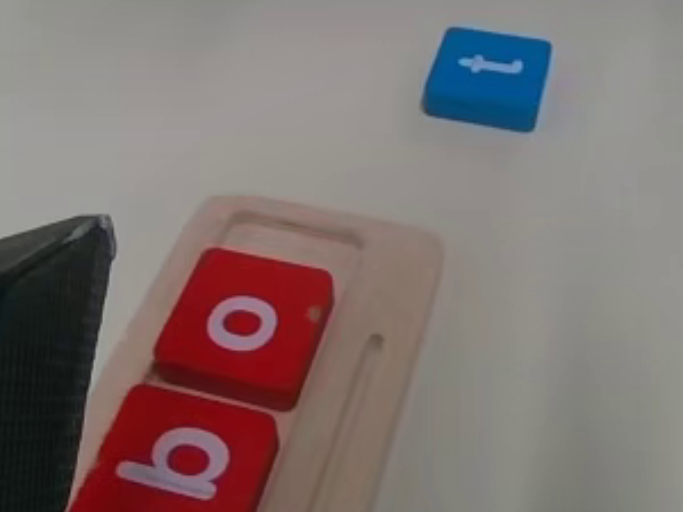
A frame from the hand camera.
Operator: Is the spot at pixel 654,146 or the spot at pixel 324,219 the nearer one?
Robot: The spot at pixel 324,219 is the nearer one.
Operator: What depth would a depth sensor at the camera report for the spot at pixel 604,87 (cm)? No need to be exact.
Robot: It's about 26 centimetres away.
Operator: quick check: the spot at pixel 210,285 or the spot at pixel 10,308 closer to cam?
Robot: The spot at pixel 10,308 is the nearer one.
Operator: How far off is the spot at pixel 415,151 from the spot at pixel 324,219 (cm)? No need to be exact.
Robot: Roughly 5 centimetres.
